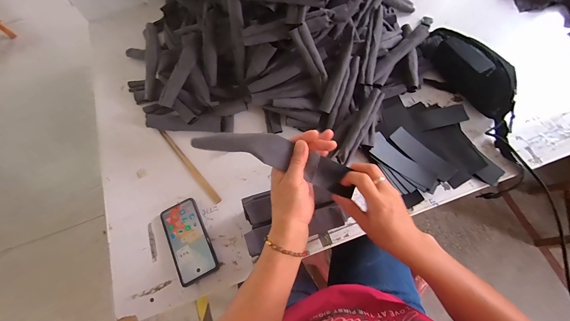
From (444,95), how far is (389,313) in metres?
0.53

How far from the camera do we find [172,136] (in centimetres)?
63.0

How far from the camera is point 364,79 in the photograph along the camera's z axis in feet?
1.91

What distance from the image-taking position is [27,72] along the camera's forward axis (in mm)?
1964

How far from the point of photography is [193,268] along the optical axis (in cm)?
50.3

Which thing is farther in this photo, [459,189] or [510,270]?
[510,270]

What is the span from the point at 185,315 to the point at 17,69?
224.0 cm

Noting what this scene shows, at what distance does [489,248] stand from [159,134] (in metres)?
1.45

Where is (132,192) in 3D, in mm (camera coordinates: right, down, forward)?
(-352, 74, 589)

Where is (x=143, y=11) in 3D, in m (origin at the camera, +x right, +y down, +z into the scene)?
(-0.455, -0.477, 0.818)

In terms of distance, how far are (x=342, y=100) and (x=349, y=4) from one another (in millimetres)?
193

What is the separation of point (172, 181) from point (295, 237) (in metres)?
0.38

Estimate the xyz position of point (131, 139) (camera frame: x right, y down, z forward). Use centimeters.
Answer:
(-38.4, -5.3, 63.7)

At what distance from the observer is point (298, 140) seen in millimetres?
359

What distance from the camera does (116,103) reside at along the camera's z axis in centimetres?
67.8

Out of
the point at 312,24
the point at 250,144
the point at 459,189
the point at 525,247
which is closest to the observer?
the point at 250,144

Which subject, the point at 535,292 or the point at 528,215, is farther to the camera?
the point at 528,215

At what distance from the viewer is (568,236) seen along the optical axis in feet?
3.45

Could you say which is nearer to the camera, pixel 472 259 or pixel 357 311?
pixel 357 311

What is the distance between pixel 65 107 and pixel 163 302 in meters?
2.30

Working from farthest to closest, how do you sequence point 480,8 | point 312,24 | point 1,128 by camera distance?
point 1,128, point 480,8, point 312,24

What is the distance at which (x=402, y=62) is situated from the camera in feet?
2.05

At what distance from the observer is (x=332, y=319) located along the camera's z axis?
344 millimetres
